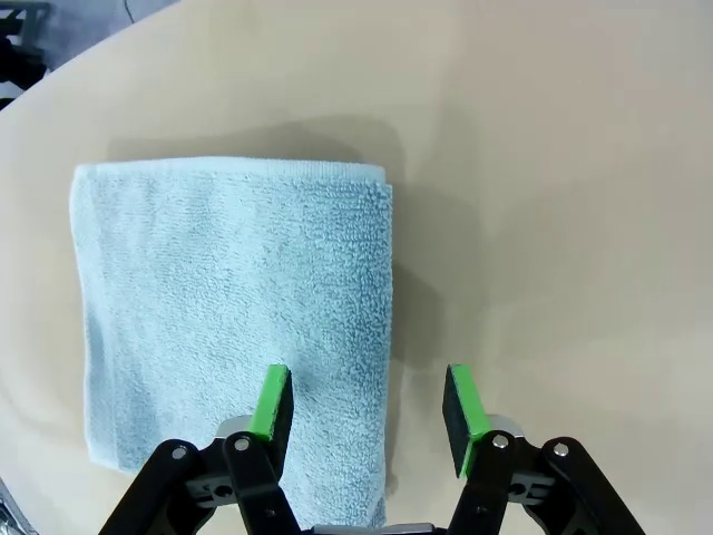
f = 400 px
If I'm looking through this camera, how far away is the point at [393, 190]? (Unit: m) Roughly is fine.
Somewhere near 0.16m.
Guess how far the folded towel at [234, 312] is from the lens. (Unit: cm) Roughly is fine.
The camera is 17cm from the folded towel at [234, 312].
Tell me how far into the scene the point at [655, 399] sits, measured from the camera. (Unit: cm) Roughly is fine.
Looks like 15cm.
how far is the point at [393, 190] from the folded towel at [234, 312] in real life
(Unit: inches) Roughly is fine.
roughly 3in
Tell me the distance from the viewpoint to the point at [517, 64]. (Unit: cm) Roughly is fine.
The camera is 13cm from the point at [517, 64].
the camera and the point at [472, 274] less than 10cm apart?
nope
